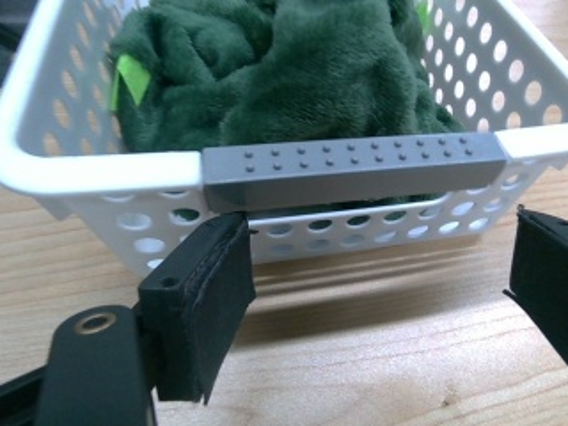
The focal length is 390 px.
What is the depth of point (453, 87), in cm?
19.9
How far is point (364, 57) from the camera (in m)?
0.110
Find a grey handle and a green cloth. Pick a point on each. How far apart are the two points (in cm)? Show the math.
Grey handle: at (354, 167), depth ≈ 9.8 cm
Green cloth: at (277, 71), depth ≈ 11.0 cm
Difference across the image ≈ 3.6 cm
Depth difference = 11.0 − 9.8 = 1.2 cm
Straight-line distance = √(difference across the image² + depth difference²) = √(3.6² + 1.2²) = 3.8 cm
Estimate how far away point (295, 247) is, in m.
0.153
